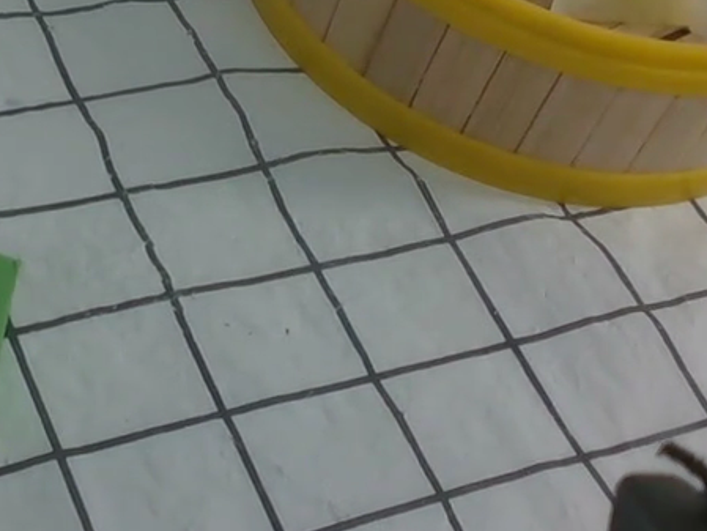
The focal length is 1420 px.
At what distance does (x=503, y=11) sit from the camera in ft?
1.38

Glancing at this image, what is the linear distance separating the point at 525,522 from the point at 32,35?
0.22 m

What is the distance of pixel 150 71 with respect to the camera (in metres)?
0.47

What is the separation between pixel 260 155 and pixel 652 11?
0.432ft

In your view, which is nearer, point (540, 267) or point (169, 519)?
point (169, 519)

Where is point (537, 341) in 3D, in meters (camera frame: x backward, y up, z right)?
(-0.448, -0.023, 0.055)

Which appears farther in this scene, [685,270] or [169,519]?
[685,270]

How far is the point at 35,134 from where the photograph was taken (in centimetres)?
43.2

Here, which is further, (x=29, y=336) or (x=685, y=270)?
(x=685, y=270)

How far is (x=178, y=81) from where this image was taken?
0.47 metres

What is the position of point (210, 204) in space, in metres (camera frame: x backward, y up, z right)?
(-0.438, 0.019, -0.044)

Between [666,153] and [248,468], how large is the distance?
6.92 inches

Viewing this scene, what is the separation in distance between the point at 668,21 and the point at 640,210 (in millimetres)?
67

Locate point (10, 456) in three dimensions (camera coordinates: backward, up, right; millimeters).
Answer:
(-360, -49, -88)

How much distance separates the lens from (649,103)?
1.451ft

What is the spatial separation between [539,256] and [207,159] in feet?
0.37

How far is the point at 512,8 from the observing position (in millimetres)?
422

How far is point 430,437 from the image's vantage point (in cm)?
41.1

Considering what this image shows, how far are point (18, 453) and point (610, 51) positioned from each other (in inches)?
8.05

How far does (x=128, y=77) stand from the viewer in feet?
1.51

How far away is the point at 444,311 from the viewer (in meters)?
0.44
